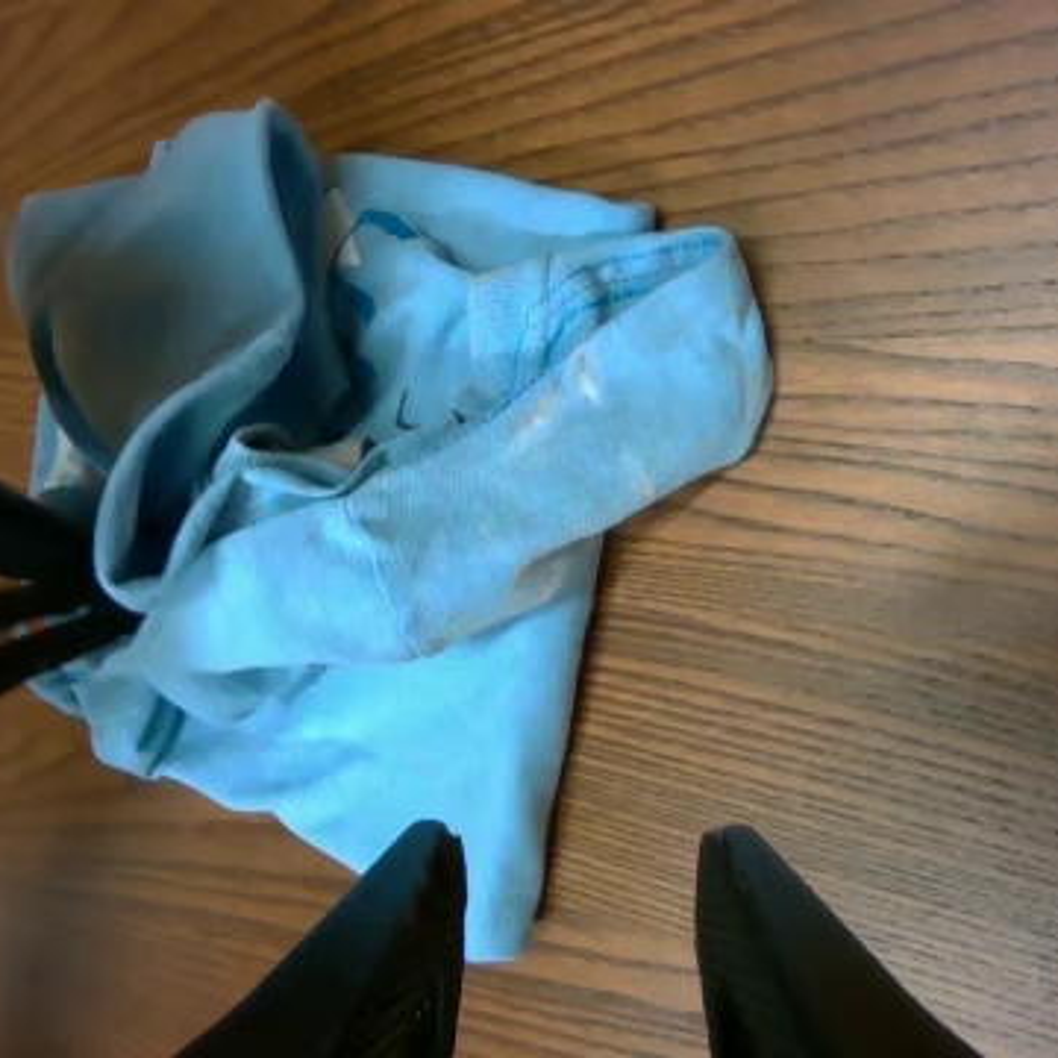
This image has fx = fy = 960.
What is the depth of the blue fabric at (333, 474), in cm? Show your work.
Physical span ≈ 16.6 cm
Endpoints: (30, 337), (592, 592)
Span in the image = √((592 - 30)² + (592 - 337)²) = 617 px
Distance = focal length × physical span / span in the image = 960 × 16.6 / 617 = 25.8 cm
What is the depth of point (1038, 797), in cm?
21.3
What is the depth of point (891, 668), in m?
0.226
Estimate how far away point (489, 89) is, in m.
0.261
